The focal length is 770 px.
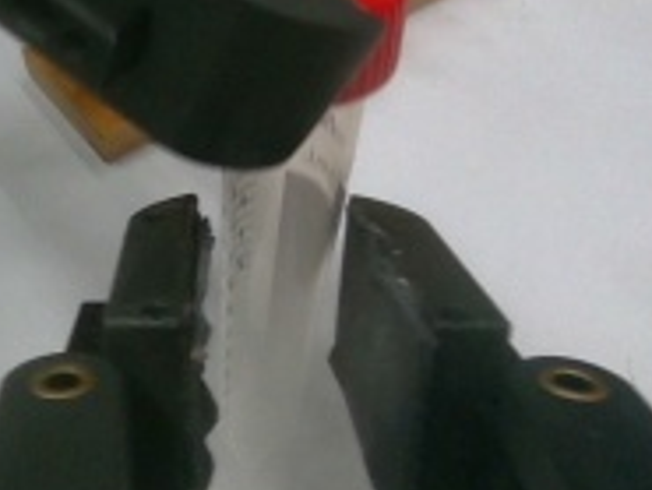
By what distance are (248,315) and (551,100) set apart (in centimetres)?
25.6

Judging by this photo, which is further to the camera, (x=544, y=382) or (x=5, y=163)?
(x=5, y=163)

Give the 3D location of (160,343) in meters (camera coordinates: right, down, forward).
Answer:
(-0.016, 0.009, 0.071)

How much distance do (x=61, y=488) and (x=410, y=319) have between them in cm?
3.8

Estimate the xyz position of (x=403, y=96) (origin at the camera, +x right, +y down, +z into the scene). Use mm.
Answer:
(30, -60, 316)

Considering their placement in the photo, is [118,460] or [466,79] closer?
[118,460]

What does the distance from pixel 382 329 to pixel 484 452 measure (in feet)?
0.051

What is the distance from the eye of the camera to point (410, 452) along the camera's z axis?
7.8 cm

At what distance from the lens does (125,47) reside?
6.8 cm

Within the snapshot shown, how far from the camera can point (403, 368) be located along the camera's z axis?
0.260ft

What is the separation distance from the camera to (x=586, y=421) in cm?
6.8

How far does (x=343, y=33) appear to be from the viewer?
67 mm

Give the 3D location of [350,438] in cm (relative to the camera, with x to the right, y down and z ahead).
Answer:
(0.6, 5.4, 22.2)

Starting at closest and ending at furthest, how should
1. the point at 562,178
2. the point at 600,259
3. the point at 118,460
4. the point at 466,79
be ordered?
the point at 118,460
the point at 600,259
the point at 562,178
the point at 466,79

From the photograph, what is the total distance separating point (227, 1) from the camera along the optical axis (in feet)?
0.206

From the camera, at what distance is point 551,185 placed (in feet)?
0.959

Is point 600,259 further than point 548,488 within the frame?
Yes

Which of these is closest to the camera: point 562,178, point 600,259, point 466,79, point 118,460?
point 118,460

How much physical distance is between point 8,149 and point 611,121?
0.233 meters

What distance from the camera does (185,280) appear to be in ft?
0.258

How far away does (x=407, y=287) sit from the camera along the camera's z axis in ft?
0.266
